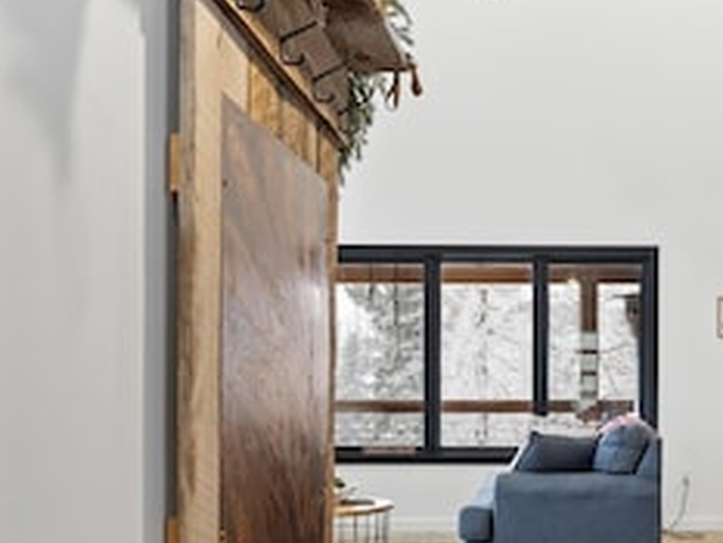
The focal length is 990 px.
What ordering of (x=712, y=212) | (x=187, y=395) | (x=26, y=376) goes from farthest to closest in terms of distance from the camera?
(x=712, y=212) → (x=187, y=395) → (x=26, y=376)

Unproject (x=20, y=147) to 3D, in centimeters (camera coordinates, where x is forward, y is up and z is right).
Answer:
(122, 13, -36)

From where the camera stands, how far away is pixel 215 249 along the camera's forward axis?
163cm

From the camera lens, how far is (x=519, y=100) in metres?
7.62

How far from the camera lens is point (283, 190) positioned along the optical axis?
196cm

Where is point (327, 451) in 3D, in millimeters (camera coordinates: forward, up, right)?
(2309, -419, -72)

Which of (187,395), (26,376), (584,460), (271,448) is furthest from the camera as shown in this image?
(584,460)

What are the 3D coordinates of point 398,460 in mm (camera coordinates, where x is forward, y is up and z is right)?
(7507, -1448, 294)

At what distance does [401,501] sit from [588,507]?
290cm

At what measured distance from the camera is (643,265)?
733 cm

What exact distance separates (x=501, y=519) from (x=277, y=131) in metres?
3.26

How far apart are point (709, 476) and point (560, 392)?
1.31 meters

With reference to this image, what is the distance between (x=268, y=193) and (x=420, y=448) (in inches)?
232

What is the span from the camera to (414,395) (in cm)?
762

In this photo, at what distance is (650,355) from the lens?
7.26 metres

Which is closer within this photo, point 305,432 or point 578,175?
point 305,432

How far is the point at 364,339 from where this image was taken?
7745 millimetres

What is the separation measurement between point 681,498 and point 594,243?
205cm

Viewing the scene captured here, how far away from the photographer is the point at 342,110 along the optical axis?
96.4 inches

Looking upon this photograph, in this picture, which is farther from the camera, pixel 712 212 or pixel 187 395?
pixel 712 212

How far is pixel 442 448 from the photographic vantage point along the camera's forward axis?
7.51 m

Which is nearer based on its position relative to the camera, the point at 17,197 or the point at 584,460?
the point at 17,197

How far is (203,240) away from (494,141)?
20.5 ft
